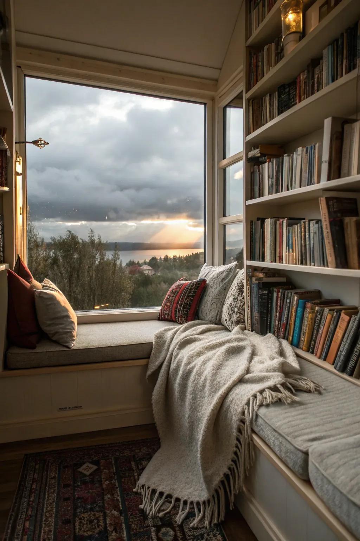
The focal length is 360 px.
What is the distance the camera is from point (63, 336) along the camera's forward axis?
7.05 feet

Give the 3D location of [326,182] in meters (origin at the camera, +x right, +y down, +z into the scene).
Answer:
(0.63, -0.38, 1.55)

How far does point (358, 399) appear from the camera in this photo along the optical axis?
1.35m

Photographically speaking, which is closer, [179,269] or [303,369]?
[303,369]

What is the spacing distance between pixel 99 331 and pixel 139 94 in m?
1.92

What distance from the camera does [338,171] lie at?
155 cm

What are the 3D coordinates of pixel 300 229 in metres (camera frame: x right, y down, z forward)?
(0.59, -0.20, 1.79)

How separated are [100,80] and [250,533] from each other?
2966 mm

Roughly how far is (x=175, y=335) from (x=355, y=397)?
112cm

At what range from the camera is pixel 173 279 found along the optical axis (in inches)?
121

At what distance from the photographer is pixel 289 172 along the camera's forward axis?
190 cm

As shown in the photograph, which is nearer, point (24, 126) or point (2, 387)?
point (2, 387)

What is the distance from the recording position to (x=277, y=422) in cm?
125

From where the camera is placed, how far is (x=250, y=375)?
5.04ft

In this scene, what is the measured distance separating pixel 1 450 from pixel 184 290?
150 centimetres

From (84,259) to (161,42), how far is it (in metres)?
1.73

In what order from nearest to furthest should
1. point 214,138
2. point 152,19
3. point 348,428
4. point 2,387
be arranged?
point 348,428, point 2,387, point 152,19, point 214,138

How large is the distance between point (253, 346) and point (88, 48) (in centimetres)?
240

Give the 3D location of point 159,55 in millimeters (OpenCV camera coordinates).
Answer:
(-158, -1649, 2781)

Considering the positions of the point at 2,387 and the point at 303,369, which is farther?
the point at 2,387

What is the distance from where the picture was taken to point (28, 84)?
8.71ft

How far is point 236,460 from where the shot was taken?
1.42m

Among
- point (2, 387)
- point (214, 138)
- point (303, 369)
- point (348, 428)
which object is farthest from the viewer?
point (214, 138)
